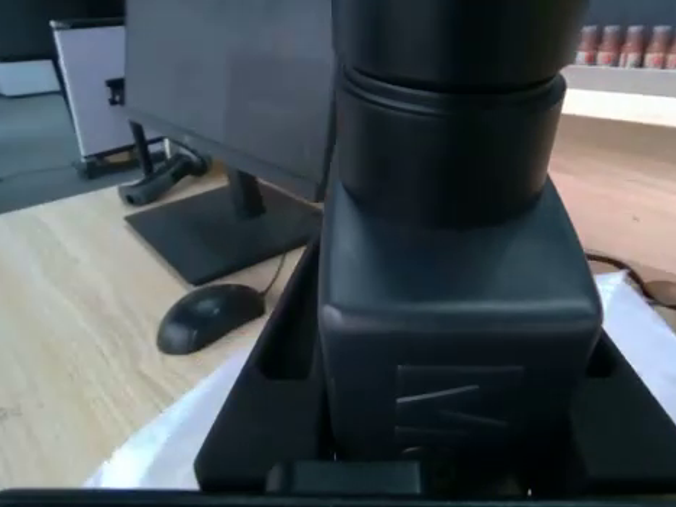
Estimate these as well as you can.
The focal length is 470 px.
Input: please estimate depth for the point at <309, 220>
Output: It's about 57.4cm away.
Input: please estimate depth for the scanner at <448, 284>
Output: It's about 6.0cm away.
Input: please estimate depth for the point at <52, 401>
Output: It's about 37.8cm away.
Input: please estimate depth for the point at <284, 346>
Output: It's about 8.7cm away.
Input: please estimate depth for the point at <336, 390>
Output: It's about 6.7cm away.
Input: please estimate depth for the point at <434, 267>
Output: It's about 6.3cm away.
